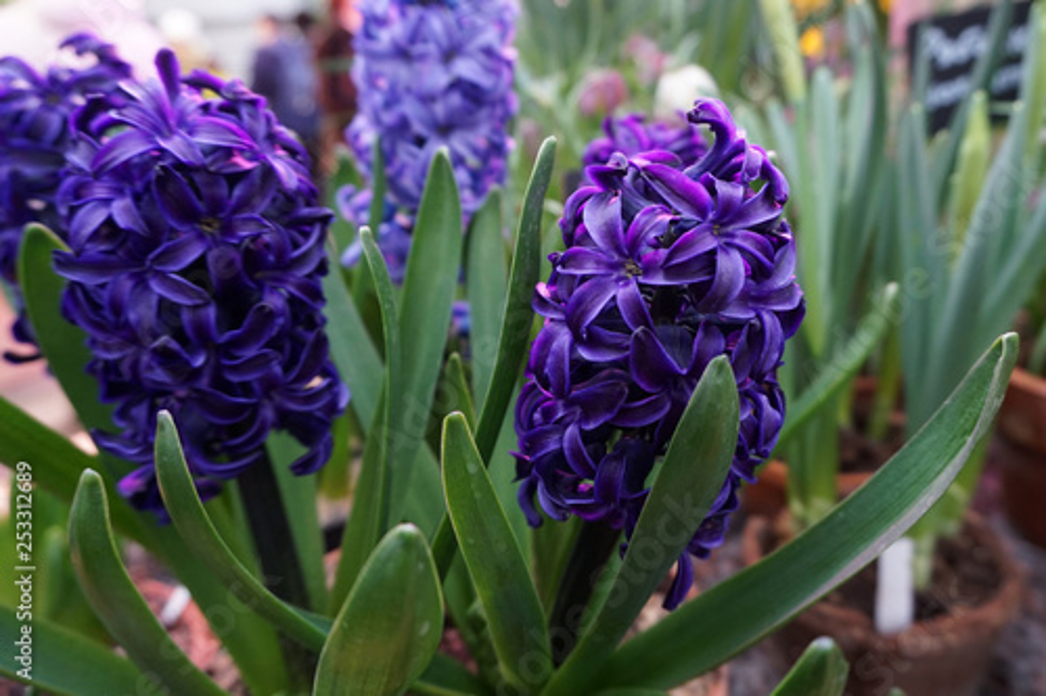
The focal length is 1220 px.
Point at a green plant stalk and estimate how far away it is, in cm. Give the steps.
Position in the image: (277, 557)
Opposite edges: (256, 462), (306, 688)
Size in the image = √((306 − 256)² + (688 − 462)²) = 231 px
Actual size ≈ 7.2 cm
Distance = focal length × actual size / size in the image = 1220 × 7.2 / 231 = 38.0 cm
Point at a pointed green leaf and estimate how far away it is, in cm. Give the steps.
Position in the image: (509, 327)
Opposite edges: (442, 573), (555, 138)
Size in the image = √((555 − 442)² + (573 − 138)²) = 449 px
Actual size ≈ 11.5 cm
Distance = focal length × actual size / size in the image = 1220 × 11.5 / 449 = 31.2 cm
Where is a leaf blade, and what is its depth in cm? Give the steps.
Position in the image: (821, 544)
Opposite edges: (607, 682), (1013, 360)
Size in the image = √((1013 − 607)² + (682 − 360)²) = 518 px
Actual size ≈ 13.7 cm
Distance = focal length × actual size / size in the image = 1220 × 13.7 / 518 = 32.3 cm
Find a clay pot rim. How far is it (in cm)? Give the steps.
Position in the image: (936, 623)
Opposite edges: (749, 559), (1024, 590)
Size in the image = √((1024 − 749)² + (590 − 559)²) = 277 px
Actual size ≈ 10.7 cm
Distance = focal length × actual size / size in the image = 1220 × 10.7 / 277 = 47.1 cm
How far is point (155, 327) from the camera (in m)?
0.321
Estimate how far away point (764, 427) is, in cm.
30.2
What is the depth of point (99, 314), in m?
0.330
